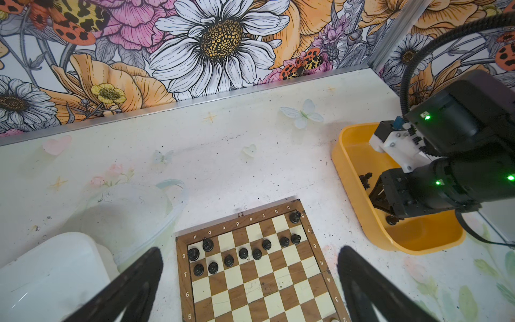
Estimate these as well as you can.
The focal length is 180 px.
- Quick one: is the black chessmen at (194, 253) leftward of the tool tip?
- Yes.
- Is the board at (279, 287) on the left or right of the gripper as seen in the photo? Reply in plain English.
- To reach the board at (279, 287), the hand has to go right.
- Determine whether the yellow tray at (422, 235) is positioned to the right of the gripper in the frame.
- Yes.
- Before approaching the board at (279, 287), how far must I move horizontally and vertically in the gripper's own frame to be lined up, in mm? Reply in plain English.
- The sideways and vertical offset from the gripper's axis to the board at (279, 287) is 48 mm right and 218 mm down.
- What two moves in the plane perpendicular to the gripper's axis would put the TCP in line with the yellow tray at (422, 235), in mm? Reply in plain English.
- Aligning the claw with the yellow tray at (422, 235) in the gripper's frame takes 339 mm right and 203 mm down.
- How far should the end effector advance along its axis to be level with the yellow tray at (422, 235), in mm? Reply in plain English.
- In the pointing direction, the distance still to close between the jaws and the yellow tray at (422, 235) is 185 mm.
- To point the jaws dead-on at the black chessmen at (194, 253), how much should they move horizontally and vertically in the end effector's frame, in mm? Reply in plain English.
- The sideways and vertical offset from the gripper's axis to the black chessmen at (194, 253) is 89 mm left and 174 mm down.
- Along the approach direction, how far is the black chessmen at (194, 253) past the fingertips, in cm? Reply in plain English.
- The black chessmen at (194, 253) lies ahead of the gripper tips, along the gripper axis, by 13.4 cm.
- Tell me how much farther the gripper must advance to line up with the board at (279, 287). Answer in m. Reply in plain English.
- The axial distance from the jaws to the board at (279, 287) is 0.107 m.
